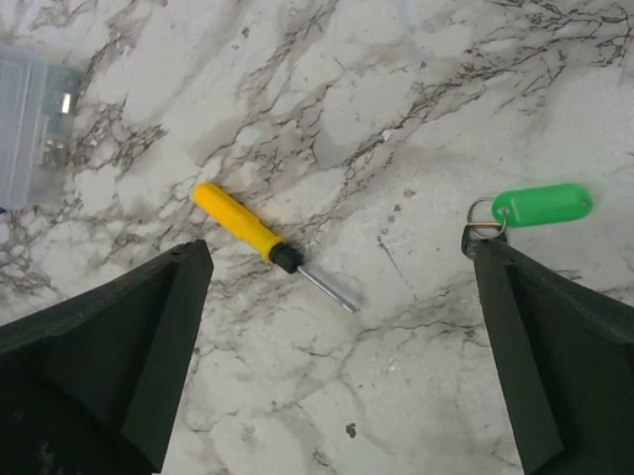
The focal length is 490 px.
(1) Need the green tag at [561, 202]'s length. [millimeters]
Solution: 49 millimeters
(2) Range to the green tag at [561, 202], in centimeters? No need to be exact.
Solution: 24 centimeters
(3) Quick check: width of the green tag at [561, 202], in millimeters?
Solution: 19 millimeters
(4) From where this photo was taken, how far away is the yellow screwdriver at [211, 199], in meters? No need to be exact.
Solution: 0.34 meters
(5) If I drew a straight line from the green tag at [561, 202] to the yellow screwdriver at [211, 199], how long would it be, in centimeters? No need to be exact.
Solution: 23 centimeters
